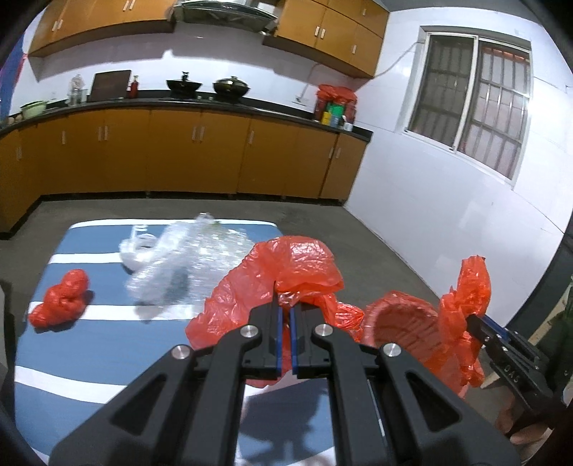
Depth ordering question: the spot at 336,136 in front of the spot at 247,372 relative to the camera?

No.

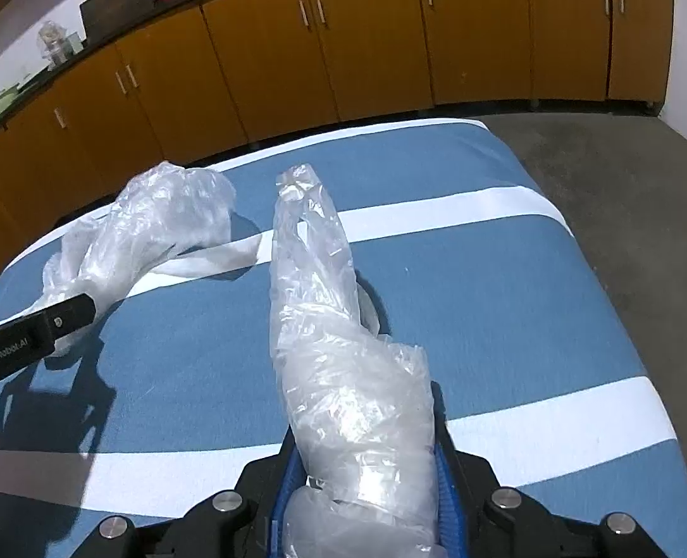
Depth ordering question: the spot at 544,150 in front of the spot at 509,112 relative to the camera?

Yes.

